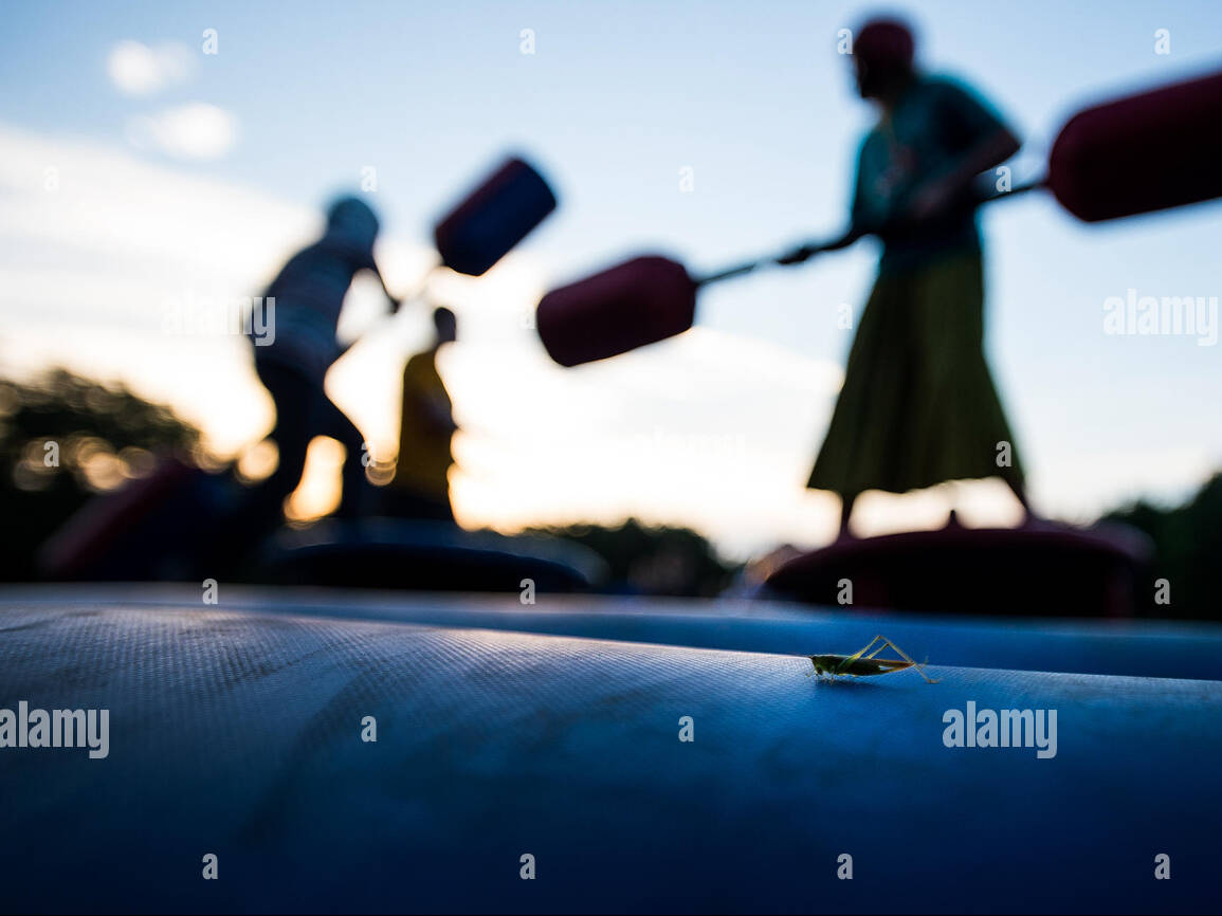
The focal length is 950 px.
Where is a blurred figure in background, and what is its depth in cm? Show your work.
Location: (916, 288)
Edges: (908, 28), (912, 490)
Size in the image = sqrt((912 - 908)^2 + (490 - 28)^2) = 462 px
True size: about 141.9 cm
Depth = focal length * true size / size in the image = 950 * 141.9 / 462 = 291.8 cm
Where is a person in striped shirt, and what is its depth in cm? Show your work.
Location: (314, 350)
Edges: (275, 521), (339, 200)
Size in the image = sqrt((339 - 275)^2 + (521 - 200)^2) = 327 px
True size: about 139.6 cm
Depth = focal length * true size / size in the image = 950 * 139.6 / 327 = 405.6 cm
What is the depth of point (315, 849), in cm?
87.5
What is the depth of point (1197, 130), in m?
1.721
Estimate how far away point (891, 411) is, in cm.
300.7
